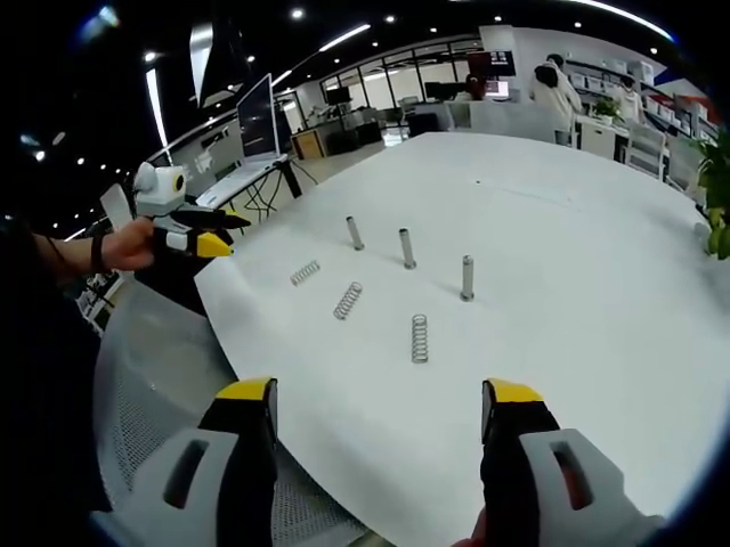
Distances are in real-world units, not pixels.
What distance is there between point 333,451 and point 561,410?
21.2 cm

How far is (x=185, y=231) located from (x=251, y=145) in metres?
0.577

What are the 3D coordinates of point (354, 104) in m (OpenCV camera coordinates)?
(-0.515, -4.248, 4.754)

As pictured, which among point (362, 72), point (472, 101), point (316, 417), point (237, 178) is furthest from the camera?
point (362, 72)

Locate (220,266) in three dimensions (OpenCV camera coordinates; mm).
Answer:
(-384, -31, 513)

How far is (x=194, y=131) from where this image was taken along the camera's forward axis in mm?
3732

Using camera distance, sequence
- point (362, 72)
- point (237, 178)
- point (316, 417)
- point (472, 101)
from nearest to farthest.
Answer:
point (316, 417) < point (237, 178) < point (472, 101) < point (362, 72)

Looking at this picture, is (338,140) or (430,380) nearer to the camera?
(430,380)

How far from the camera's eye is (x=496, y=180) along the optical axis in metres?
0.487

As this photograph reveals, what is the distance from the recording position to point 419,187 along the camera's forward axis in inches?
21.02

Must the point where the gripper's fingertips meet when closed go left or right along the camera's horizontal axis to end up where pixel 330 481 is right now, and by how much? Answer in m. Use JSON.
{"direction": "left", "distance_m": 0.044}

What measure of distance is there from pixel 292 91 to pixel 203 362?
6.648 metres

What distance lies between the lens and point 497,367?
0.200 m

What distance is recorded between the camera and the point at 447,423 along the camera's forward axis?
176mm

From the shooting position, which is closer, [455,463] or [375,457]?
[455,463]

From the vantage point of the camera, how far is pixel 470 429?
16.6cm

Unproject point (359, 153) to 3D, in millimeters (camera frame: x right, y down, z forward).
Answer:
(-292, -2378, 4139)

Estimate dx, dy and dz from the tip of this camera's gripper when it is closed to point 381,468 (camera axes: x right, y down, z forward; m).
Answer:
(0.001, 0.100, 0.033)

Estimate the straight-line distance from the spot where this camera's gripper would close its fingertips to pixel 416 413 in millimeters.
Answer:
94

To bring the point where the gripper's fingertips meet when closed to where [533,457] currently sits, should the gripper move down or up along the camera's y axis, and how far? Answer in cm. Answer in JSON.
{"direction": "up", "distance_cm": 2.1}

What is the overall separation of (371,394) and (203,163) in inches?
249.50

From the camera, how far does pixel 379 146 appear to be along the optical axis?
427.5 centimetres

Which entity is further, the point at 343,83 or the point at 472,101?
the point at 343,83

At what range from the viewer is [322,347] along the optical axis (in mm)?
271

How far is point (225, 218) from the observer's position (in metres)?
0.310

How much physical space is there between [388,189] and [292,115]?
6.141m

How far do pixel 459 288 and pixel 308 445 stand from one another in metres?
0.244
